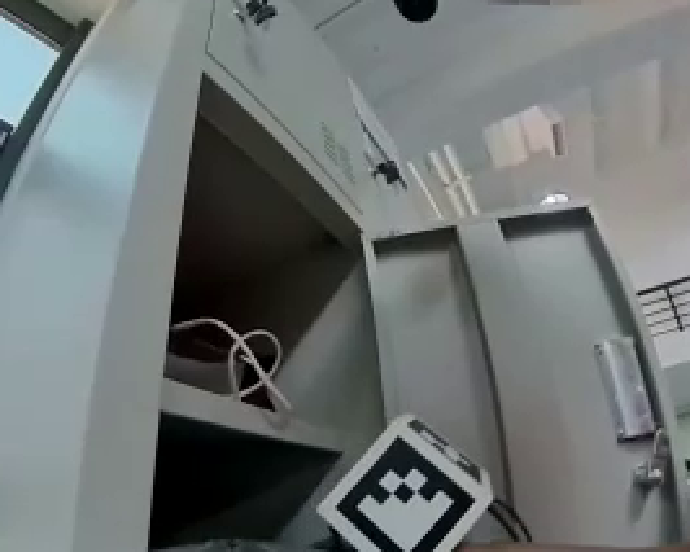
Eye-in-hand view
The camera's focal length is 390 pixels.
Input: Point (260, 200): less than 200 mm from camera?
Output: Nope
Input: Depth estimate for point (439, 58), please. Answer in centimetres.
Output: About 183.9 cm
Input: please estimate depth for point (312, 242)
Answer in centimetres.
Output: About 44.2 cm
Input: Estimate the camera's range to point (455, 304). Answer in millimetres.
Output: About 388 mm
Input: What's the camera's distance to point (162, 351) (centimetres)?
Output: About 14.0 cm
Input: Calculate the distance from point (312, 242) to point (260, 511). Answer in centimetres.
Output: About 30.1 cm
